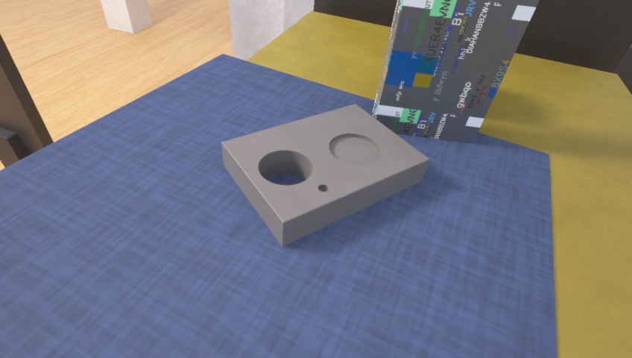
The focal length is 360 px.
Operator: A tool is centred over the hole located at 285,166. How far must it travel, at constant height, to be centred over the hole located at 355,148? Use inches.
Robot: 2.7
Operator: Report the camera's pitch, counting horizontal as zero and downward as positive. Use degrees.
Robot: 41
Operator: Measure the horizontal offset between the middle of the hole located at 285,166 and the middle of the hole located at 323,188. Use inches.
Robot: 1.5
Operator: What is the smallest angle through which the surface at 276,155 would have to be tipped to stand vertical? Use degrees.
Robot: 1
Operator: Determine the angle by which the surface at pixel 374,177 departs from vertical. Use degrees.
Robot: 90
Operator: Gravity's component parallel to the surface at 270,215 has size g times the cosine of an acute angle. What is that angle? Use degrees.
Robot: 0
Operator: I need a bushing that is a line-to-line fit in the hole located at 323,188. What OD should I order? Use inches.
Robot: 0.3
